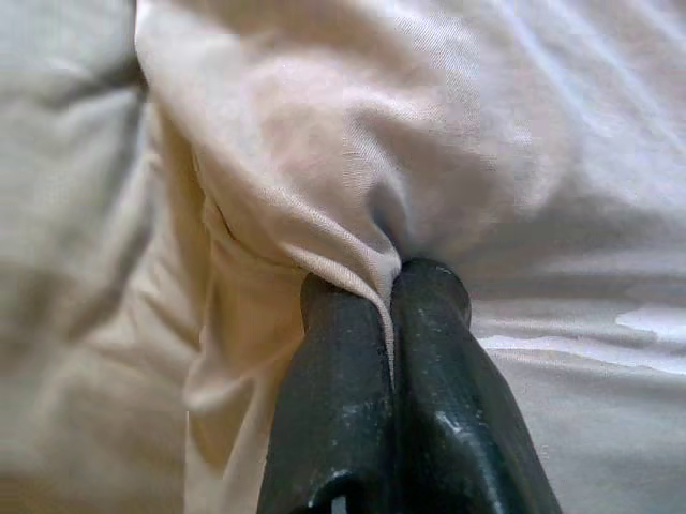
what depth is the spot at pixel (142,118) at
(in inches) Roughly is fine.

7 inches

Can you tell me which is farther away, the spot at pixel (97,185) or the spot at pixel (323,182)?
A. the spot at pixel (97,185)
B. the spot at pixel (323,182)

A.

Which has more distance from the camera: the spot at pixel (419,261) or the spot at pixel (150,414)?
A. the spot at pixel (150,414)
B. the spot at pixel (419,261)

A.

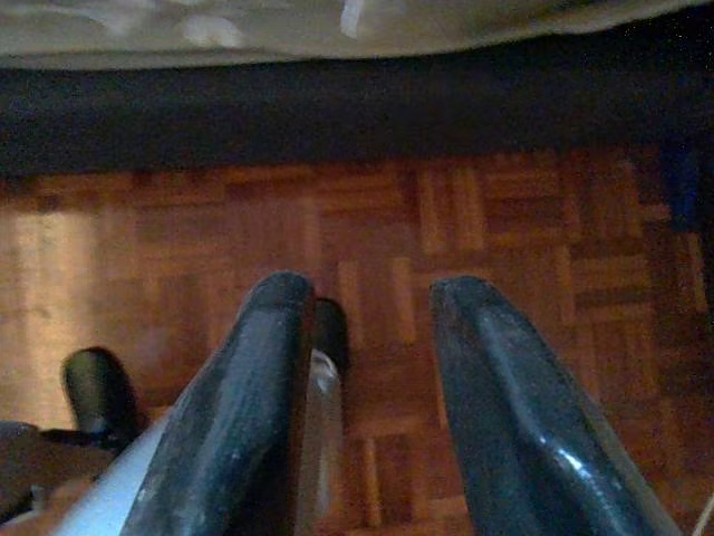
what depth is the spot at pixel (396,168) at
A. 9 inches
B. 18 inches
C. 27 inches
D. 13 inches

C.

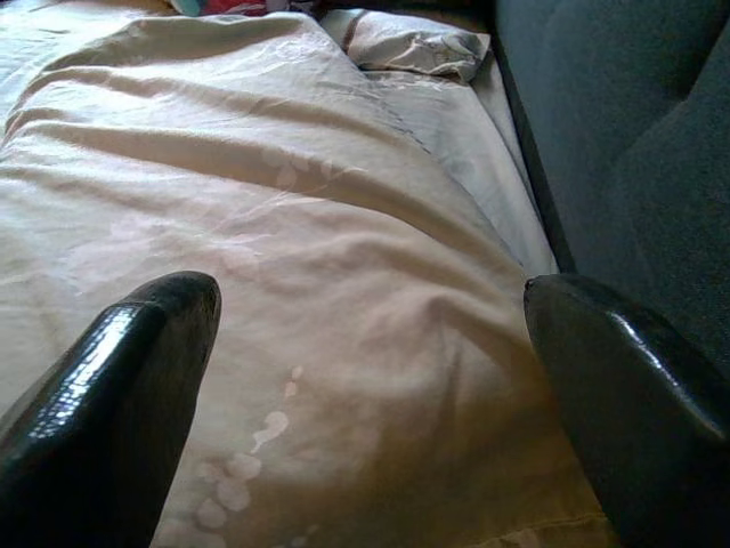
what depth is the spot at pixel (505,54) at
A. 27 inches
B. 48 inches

A.

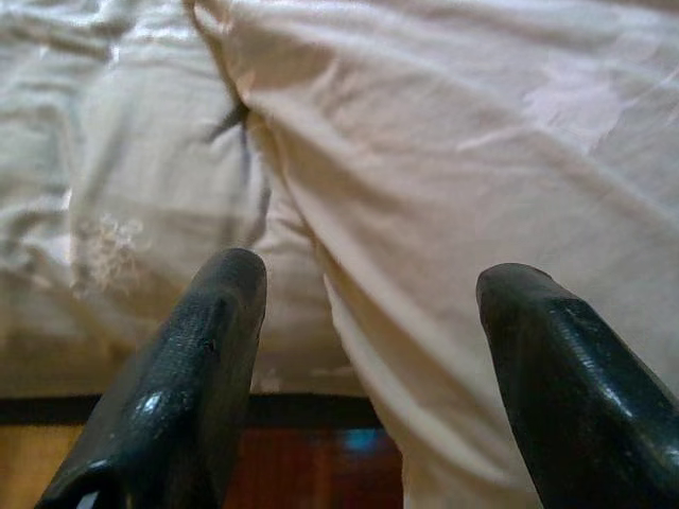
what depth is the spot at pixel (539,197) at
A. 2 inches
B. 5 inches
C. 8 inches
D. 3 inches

C.

